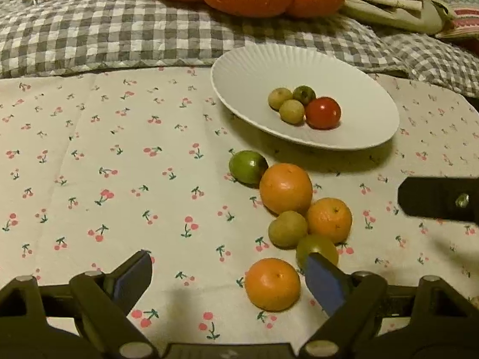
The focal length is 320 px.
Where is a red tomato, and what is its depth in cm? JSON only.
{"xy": [323, 111], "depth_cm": 30.6}
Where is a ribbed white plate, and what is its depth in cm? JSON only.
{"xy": [245, 73], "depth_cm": 35.0}
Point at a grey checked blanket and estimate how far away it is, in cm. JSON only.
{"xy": [101, 21], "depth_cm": 36.9}
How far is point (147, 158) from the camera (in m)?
0.280
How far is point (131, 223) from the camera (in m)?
0.231
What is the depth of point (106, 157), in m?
0.276
